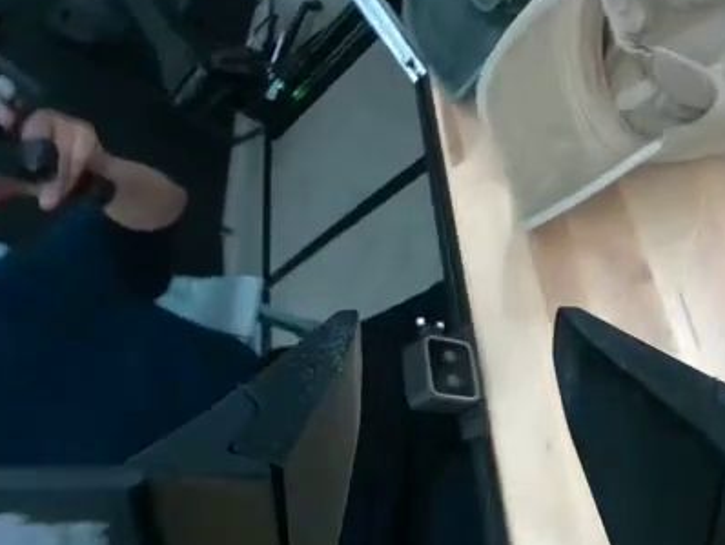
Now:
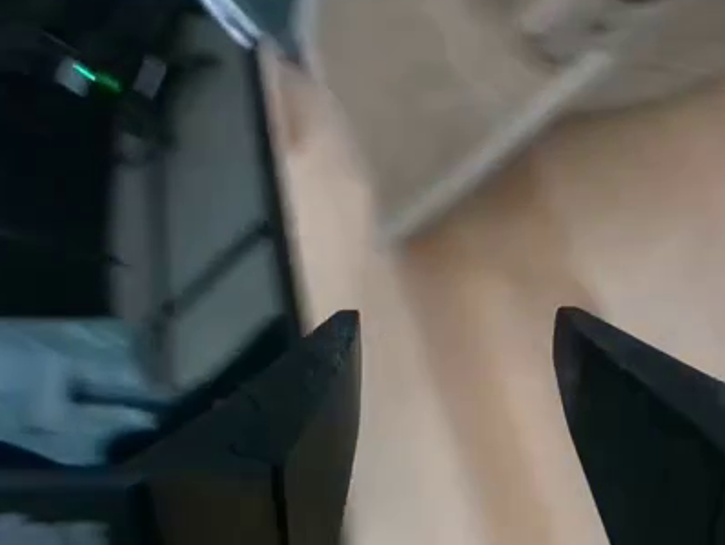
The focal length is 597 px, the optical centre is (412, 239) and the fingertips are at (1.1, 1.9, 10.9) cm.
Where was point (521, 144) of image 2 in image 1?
[616, 181]
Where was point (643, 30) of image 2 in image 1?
[681, 137]
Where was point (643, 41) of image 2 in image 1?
[682, 141]
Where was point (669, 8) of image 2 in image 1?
[696, 127]
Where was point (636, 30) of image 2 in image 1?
[677, 136]
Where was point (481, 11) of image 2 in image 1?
[597, 94]
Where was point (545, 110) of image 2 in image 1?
[631, 166]
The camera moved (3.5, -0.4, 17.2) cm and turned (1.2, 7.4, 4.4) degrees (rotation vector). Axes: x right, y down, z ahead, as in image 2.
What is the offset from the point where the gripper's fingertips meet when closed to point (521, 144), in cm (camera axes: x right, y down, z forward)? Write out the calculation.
Match in image 1: (616, 181)
Lens distortion: small
With the camera's turn undone = (616, 181) rotated by (-1.2, -7.4, -4.4) degrees = (529, 183)
Parallax in y = 183 - 144 = 39 px
Pixels from centre = 183 - 239 = -56 px
Depth = (focal length * move down - pixels from centre * move ahead) / parallax = (597 * (-0.4) - (-56) * 17.2) / 39 = (-238.8 - (-963.2)) / 39 = 724.4 / 39 = 18.6 cm
Right of the camera = (x - centre x) * depth / focal length = (521 - 412) * 18.6 / 597 = 3.4 cm
Down from the camera = (y - centre y) * depth / focal length = (144 - 239) * 18.6 / 597 = -3.0 cm
Offset = (right, down, depth) - fingertips = (3.4, -3.0, 18.6) - (1.1, 1.9, 10.9) = (2.3, -4.9, 7.7) cm
Between the fingers? no
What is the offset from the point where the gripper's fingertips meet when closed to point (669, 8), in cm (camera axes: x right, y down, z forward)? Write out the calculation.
Match in image 1: (696, 127)
Lens distortion: small
With the camera's turn undone = (696, 127) rotated by (-1.2, -7.4, -4.4) degrees = (597, 128)
Parallax in y = 128 - 8 = 120 px
Pixels from centre = 128 - 239 = -111 px
Depth = (focal length * move down - pixels from centre * move ahead) / parallax = (597 * (-0.4) - (-111) * 17.2) / 120 = (-238.8 - (-1909.2)) / 120 = 1670.4 / 120 = 13.9 cm
Right of the camera = (x - centre x) * depth / focal length = (669 - 412) * 13.9 / 597 = 6.0 cm
Down from the camera = (y - centre y) * depth / focal length = (8 - 239) * 13.9 / 597 = -5.4 cm
Offset = (right, down, depth) - fingertips = (6.0, -5.4, 13.9) - (1.1, 1.9, 10.9) = (4.9, -7.3, 3.0) cm
Between the fingers? no
